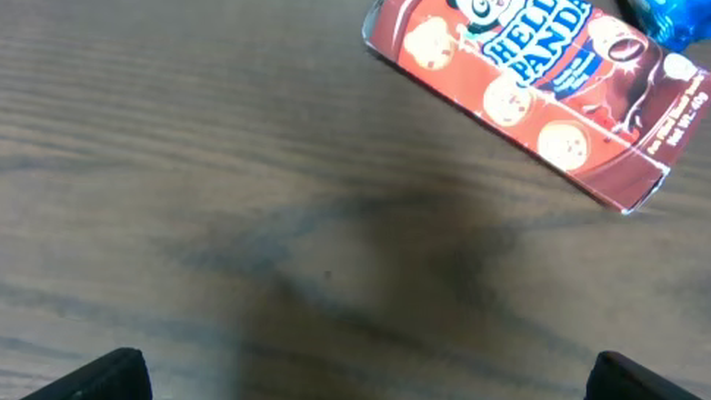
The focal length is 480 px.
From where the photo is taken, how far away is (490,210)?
214 millimetres

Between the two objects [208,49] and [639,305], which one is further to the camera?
[208,49]

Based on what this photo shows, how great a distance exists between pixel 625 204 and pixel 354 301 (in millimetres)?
122

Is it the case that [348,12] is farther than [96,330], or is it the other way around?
[348,12]

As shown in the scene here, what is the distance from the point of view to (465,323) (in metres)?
0.195

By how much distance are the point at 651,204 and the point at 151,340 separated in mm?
228

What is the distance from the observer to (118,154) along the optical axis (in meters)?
0.222

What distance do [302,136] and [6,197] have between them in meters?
0.134

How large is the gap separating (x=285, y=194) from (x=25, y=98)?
137mm

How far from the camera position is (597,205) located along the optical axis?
216 millimetres

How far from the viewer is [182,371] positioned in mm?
187

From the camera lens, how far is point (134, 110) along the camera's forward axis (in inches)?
9.08

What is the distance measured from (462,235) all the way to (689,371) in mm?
107

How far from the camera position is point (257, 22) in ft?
0.828

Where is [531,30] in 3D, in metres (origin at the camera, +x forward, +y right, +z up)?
(0.203, 0.075, 0.073)

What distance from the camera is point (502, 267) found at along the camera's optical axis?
20.5 cm

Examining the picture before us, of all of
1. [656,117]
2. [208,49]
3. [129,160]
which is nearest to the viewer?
[656,117]

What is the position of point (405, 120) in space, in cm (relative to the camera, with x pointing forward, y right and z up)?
(23.1, 2.4, 3.8)

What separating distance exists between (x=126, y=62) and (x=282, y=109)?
84 mm

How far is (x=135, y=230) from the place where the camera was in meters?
0.208

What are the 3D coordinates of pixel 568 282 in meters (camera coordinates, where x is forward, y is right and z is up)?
(0.203, 0.092, -0.035)

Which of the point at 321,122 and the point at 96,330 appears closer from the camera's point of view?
the point at 96,330

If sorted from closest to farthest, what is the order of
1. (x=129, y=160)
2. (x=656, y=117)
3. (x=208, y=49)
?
(x=656, y=117) < (x=129, y=160) < (x=208, y=49)
